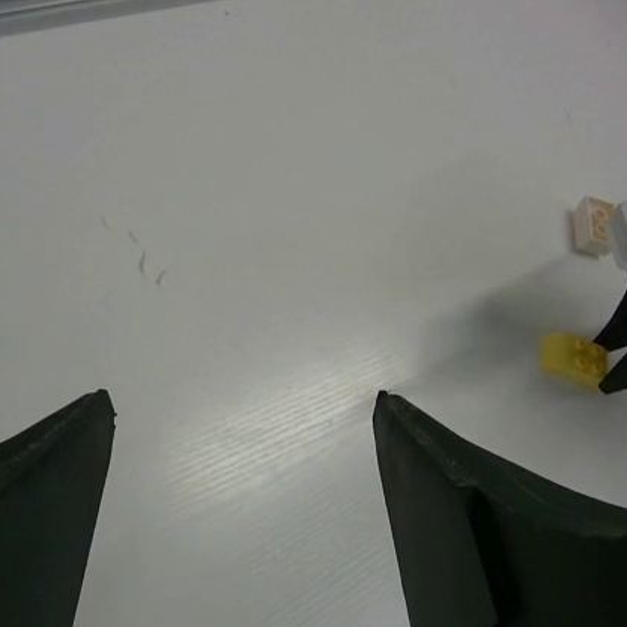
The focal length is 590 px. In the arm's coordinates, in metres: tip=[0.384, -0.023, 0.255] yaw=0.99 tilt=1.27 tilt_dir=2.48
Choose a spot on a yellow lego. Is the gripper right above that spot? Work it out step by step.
Yellow lego: at (570, 357)
Going straight down, the gripper lands at: (165, 510)
Gap right in the picture ≈ 0.323 m
Gap up in the picture ≈ 0.124 m
Picture right, in the arm's axes = (cos(yaw), sin(yaw)) = (cos(0.99), sin(0.99)) = (0.549, 0.836)
Picture up, in the arm's axes = (-sin(yaw), cos(yaw)) = (-0.836, 0.549)
Move = gap right × picture right + gap up × picture up = 0.323 × (0.549, 0.836) + 0.124 × (-0.836, 0.549) = (0.074, 0.338) m
New position = tip + move = (0.384, -0.023) + (0.074, 0.338) = (0.458, 0.315) m
Distance to move = √(0.074² + 0.338²) = 0.346 m
Lined up (within 0.02 m)? 0.346 ≥ 0.02, so no
